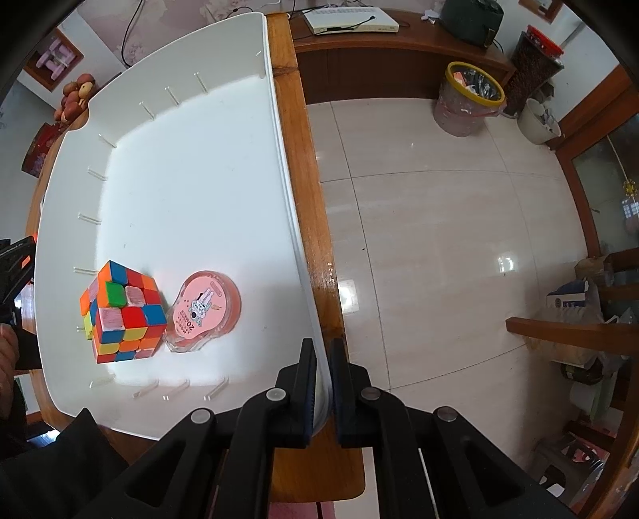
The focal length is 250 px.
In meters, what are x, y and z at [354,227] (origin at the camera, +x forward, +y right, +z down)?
(0.862, 0.111, -0.194)

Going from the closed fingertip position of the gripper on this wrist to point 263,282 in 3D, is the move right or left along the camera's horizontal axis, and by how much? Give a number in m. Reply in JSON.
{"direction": "left", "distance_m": 0.045}

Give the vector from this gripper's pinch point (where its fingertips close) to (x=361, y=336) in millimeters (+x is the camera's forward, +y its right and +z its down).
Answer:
(702, 131, 151)

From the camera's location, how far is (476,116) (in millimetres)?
682

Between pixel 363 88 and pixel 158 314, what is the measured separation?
113.5cm

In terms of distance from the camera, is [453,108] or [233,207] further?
[453,108]

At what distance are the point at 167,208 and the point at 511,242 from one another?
115.5 centimetres

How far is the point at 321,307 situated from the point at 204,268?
97 millimetres

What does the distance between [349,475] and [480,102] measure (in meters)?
1.087

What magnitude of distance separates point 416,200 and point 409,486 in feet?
3.135

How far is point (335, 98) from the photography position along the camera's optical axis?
0.882 m

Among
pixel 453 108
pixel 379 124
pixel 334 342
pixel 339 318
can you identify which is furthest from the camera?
pixel 379 124

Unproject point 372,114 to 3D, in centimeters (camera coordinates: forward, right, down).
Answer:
(89.3, 21.7, -73.9)

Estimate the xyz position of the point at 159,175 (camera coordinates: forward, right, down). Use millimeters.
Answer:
(191, -165, -108)

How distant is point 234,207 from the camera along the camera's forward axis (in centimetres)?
18.3

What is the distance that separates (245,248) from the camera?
179mm

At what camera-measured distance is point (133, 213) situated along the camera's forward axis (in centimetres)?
18.9

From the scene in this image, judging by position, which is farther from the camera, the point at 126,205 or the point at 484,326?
the point at 484,326

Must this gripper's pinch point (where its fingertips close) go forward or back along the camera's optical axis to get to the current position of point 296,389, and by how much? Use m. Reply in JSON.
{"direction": "back", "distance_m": 0.045}

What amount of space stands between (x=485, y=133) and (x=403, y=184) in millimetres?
618

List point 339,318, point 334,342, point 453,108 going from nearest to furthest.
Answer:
point 334,342 → point 339,318 → point 453,108

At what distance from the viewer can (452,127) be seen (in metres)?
0.822

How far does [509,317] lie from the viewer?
805 mm

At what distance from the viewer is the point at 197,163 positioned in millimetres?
189

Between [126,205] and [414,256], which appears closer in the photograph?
[126,205]

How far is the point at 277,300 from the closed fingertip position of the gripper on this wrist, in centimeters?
6.1

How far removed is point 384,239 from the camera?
2.801 ft
